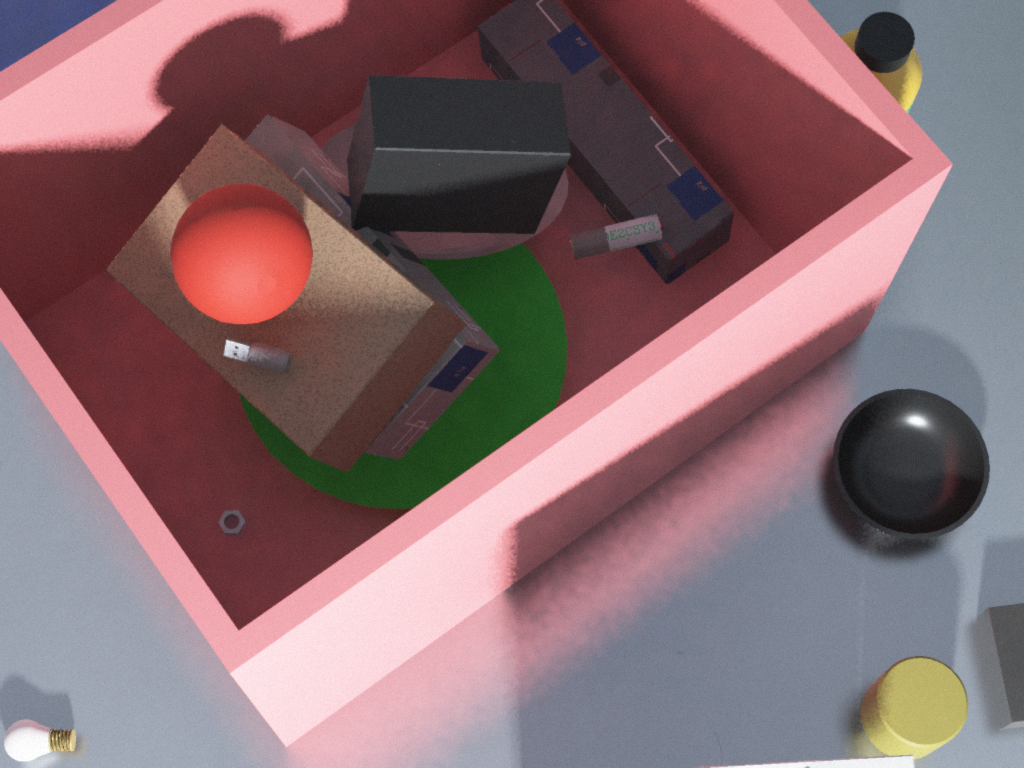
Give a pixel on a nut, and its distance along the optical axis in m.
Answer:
[230, 515], 1.033 m

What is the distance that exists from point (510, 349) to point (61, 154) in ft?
0.887

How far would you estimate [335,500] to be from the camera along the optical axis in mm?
1040

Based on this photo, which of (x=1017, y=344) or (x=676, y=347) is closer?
(x=676, y=347)

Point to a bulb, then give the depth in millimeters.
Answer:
(36, 740), 981 millimeters

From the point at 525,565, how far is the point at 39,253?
313 millimetres

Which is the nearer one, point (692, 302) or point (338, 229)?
point (338, 229)

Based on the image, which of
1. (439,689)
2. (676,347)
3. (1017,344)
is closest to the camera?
(676,347)

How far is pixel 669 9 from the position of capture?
39.78 inches

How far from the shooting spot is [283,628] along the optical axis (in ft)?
2.617

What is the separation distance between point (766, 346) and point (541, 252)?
19.4 cm

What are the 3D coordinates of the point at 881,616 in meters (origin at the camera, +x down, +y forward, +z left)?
(0.127, 1.024, -0.201)

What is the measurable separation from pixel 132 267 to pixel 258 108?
14.3cm

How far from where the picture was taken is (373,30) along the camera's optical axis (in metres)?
1.053

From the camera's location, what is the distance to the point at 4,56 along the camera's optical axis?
4.810 feet

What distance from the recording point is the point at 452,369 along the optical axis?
94.2 cm

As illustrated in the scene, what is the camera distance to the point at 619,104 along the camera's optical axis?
1072 millimetres

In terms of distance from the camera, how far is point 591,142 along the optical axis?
1.066 m

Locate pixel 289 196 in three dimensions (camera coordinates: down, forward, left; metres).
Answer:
(-0.092, 0.927, 0.110)
